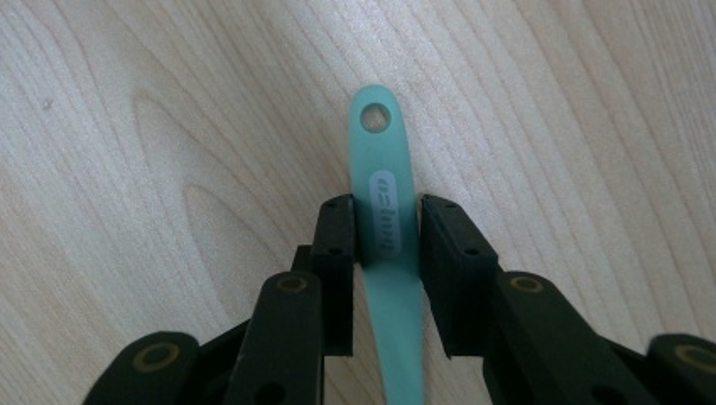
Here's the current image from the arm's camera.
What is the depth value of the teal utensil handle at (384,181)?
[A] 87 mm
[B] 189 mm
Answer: A
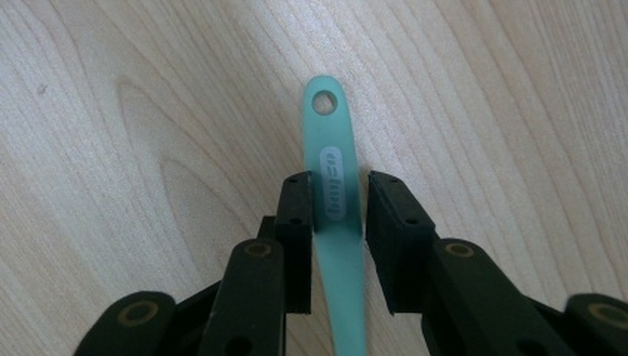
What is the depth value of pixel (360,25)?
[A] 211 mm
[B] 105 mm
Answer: B
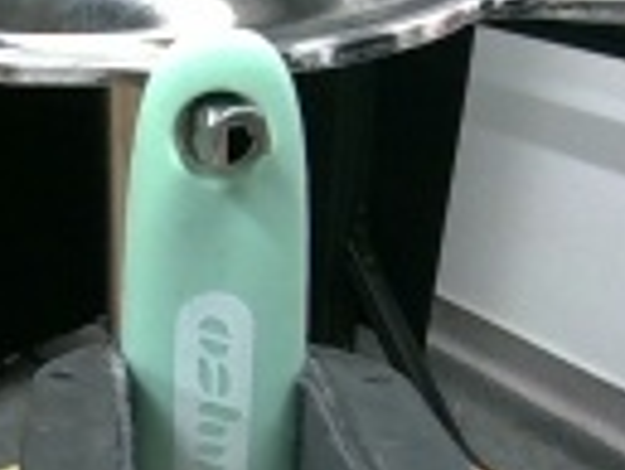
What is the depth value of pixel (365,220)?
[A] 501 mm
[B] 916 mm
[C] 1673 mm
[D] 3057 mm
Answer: C
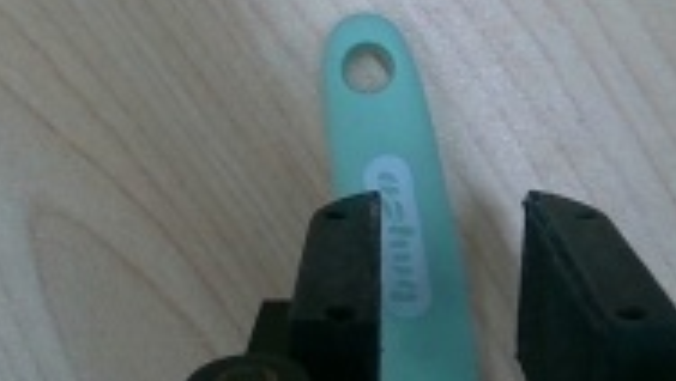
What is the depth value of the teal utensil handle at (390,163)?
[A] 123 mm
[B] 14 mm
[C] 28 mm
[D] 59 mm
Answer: A
